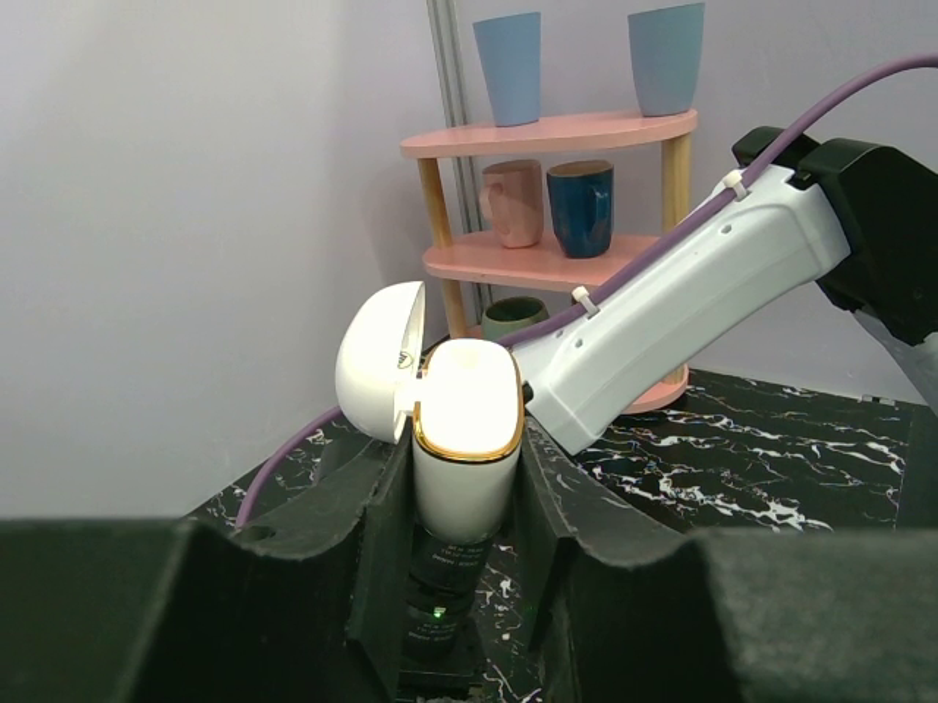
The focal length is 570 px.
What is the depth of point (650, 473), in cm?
65.7
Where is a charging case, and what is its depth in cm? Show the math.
Location: (463, 402)
Edges: (367, 301), (509, 497)
Span in the image = √((509 - 367)² + (497 - 301)²) = 242 px
True span ≈ 5.4 cm
Distance = focal length · true span / span in the image = 570 · 5.4 / 242 = 12.7 cm
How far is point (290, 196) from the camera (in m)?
0.757
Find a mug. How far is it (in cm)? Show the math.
Location: (513, 194)
Edges: (509, 162), (513, 247)
Span in the image = √((513 - 509)² + (247 - 162)²) = 85 px
True span ≈ 11.7 cm
Distance = focal length · true span / span in the image = 570 · 11.7 / 85 = 78.5 cm
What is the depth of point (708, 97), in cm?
72.7
